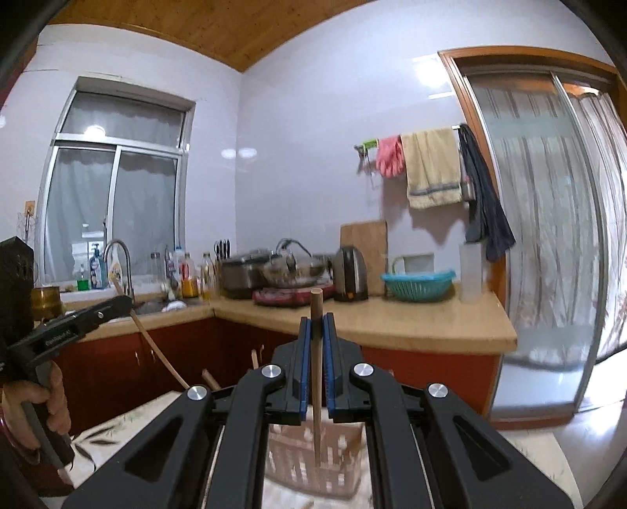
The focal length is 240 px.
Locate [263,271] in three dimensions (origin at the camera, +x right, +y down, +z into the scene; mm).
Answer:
(-236, 33, 1058)

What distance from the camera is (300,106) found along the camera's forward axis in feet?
4.569

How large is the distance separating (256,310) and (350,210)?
0.700 m

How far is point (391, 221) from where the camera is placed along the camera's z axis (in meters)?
1.111

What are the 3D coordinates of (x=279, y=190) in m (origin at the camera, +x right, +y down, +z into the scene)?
(-0.240, -0.485, 1.522)

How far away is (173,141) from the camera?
151.2 centimetres

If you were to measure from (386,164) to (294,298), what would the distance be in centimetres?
70.1

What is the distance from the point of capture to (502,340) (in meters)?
0.386

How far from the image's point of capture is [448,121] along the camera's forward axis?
87.9 cm

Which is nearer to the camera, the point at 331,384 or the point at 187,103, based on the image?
the point at 331,384

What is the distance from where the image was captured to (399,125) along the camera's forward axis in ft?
3.378

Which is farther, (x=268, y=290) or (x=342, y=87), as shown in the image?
(x=342, y=87)

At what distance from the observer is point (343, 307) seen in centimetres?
89.7

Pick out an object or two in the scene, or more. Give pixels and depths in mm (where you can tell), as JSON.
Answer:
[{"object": "basket", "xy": [289, 462], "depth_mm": 262}, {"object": "floral cloth", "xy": [129, 418]}, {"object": "sink", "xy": [157, 305]}, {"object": "sliding glass door", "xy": [549, 255]}]

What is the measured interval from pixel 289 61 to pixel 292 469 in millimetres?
2320

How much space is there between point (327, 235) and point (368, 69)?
1093 millimetres

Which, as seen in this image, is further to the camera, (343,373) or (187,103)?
(187,103)

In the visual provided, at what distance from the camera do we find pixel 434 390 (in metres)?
0.061
